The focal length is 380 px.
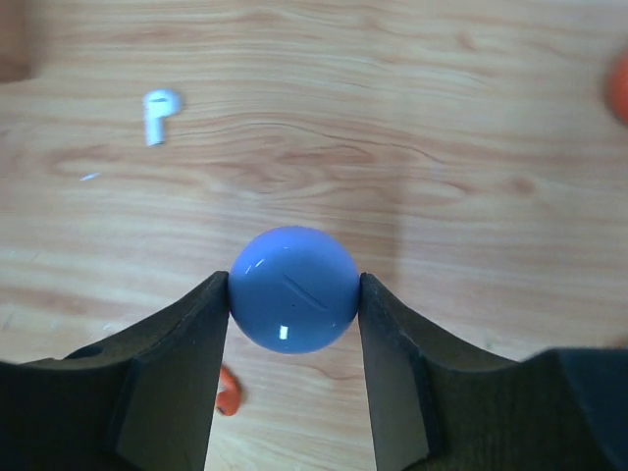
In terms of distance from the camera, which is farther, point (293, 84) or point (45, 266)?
point (45, 266)

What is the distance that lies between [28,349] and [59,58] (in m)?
0.197

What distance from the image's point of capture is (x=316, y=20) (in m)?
0.215

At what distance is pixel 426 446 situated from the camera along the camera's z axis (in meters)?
0.068

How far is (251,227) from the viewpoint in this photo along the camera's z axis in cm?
22.9

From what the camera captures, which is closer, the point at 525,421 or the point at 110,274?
the point at 525,421

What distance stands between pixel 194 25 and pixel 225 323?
7.35 inches

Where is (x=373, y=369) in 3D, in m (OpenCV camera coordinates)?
(0.018, 0.040, 0.111)

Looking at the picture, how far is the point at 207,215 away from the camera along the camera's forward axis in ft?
0.764

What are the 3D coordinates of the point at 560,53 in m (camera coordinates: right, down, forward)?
(0.129, -0.093, 0.196)

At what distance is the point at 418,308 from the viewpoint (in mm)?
215

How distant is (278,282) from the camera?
0.429 feet

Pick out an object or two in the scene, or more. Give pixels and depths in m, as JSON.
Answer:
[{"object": "blue round case", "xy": [291, 310], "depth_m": 0.132}, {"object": "table", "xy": [442, 147], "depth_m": 0.208}, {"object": "orange-red earbud", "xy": [228, 397], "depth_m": 0.228}, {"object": "white earbud", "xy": [157, 113], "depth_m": 0.227}]

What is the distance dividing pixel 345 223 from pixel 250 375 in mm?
110

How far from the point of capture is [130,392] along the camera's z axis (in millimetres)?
64

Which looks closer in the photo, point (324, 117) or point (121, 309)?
point (324, 117)

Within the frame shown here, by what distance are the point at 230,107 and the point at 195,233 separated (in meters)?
0.079

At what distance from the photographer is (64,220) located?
0.820ft
